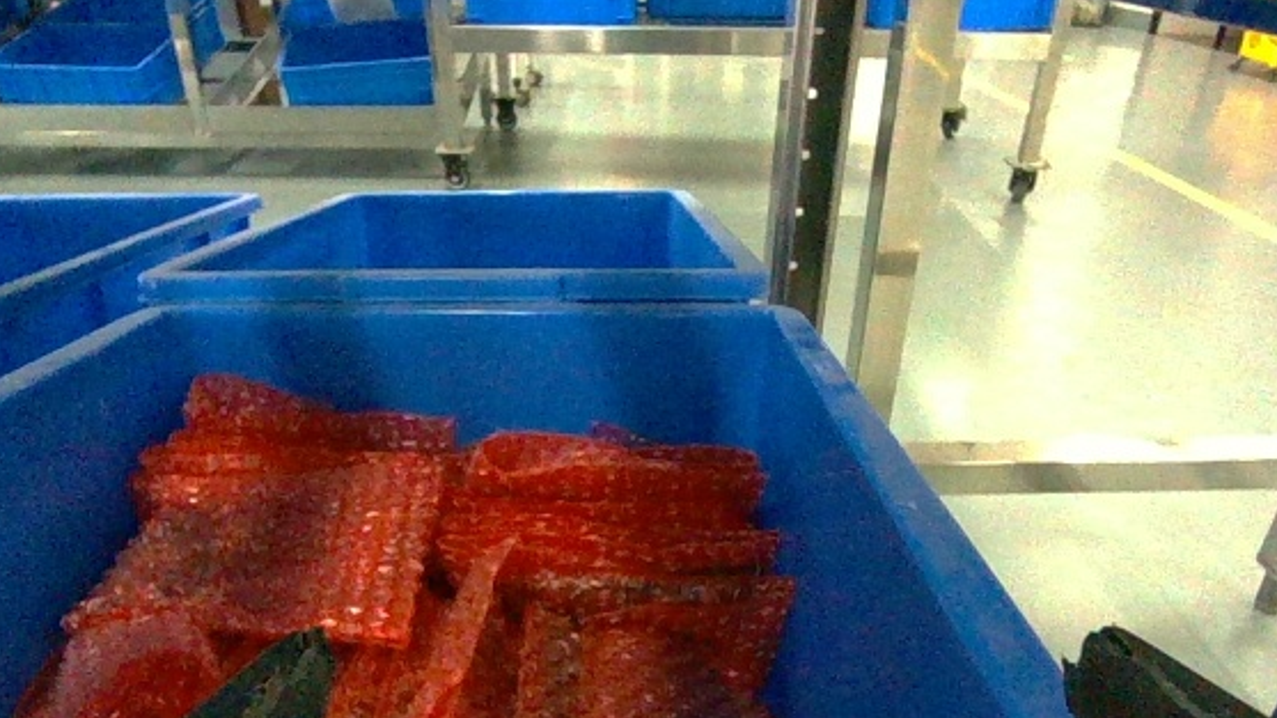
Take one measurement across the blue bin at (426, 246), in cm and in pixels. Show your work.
Actual size ≈ 34.6 cm
Opposite edges: (204, 249), (738, 244)
Size in the image = sqrt((738 - 204)^2 + (249 - 244)^2) = 534 px
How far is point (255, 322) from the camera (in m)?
0.49
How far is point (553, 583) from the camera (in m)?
0.39
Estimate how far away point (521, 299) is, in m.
0.51
